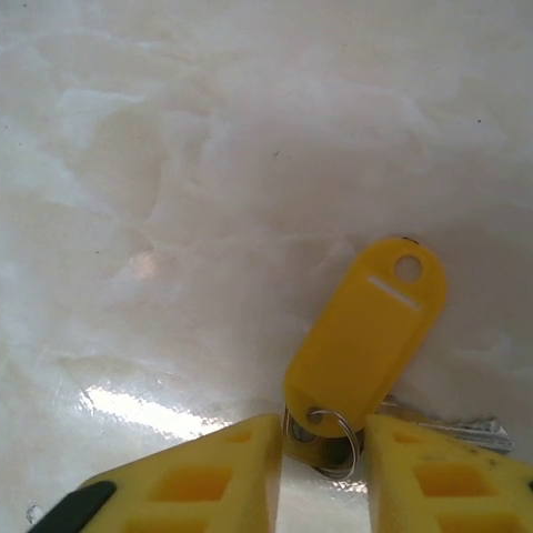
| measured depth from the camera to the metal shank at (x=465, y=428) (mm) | 100 |
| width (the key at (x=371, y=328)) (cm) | 2.2 |
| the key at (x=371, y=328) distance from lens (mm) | 96 |
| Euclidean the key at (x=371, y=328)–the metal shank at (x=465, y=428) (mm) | 33 |
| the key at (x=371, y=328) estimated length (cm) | 5.7 |
